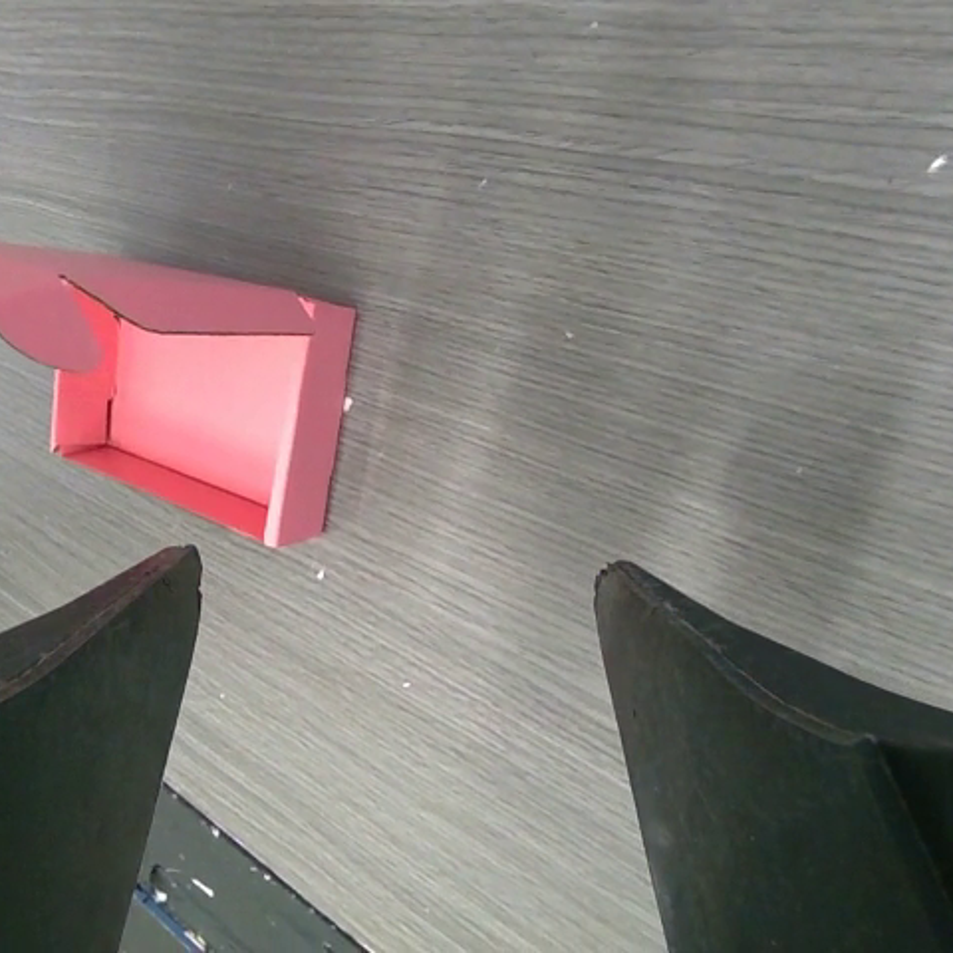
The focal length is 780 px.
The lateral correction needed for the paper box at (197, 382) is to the left.
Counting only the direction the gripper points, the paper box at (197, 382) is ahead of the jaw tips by 0.139m.
